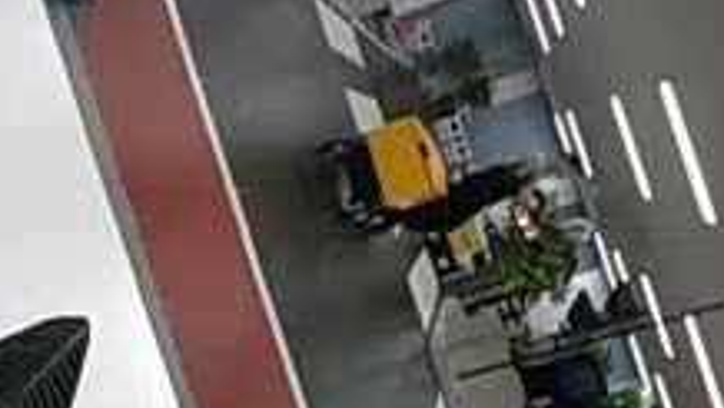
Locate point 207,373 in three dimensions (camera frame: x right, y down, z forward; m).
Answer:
(-0.518, 0.563, 2.465)

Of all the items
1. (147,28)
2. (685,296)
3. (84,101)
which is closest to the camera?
(84,101)

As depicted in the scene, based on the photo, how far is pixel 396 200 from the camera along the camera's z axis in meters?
4.89

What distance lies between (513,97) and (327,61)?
894.4cm

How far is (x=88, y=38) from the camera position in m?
2.33

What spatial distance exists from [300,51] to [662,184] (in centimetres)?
438.3

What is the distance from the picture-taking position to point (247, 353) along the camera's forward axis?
2.84m

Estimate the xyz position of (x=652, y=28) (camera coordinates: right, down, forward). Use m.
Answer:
(2.466, -1.498, 6.000)

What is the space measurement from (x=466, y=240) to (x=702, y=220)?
309.1 cm

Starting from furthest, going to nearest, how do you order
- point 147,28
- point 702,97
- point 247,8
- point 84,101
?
1. point 702,97
2. point 247,8
3. point 147,28
4. point 84,101

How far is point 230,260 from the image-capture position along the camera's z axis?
296.6 centimetres

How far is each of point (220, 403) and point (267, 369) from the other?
0.49 meters

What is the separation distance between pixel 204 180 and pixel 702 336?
7.16 m

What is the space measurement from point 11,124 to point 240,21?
12.730 ft

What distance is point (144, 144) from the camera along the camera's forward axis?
251.7 cm

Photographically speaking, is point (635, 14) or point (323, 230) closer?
point (323, 230)

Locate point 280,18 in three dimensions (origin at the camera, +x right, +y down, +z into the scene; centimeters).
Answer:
(-60.2, -137.5, 523.4)

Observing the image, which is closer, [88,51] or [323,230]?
[88,51]

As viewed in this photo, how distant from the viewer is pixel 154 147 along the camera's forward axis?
8.475ft

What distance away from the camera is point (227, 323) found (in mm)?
2744

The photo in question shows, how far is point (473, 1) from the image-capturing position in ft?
43.35

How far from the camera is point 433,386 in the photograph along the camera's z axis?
21.607 ft

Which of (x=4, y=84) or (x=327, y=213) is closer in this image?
(x=4, y=84)
